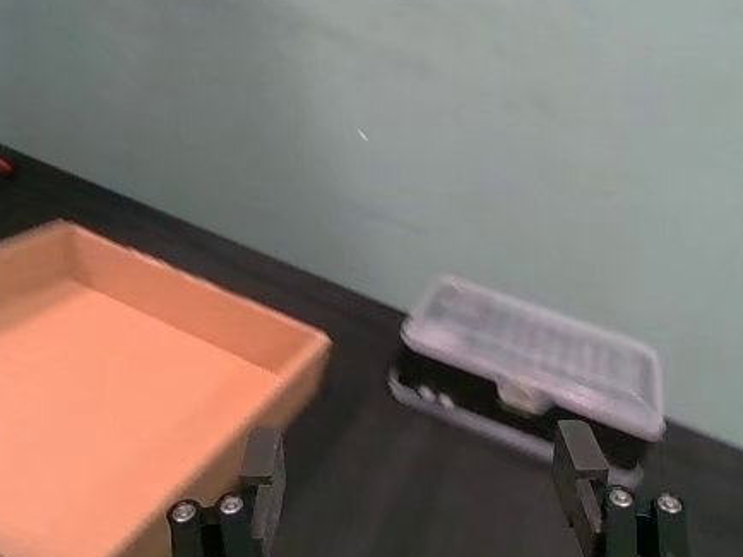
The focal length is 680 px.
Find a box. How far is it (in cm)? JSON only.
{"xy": [490, 362], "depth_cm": 39.4}
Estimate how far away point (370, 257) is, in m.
0.832
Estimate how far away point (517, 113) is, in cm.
70.8
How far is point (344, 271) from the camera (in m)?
0.854
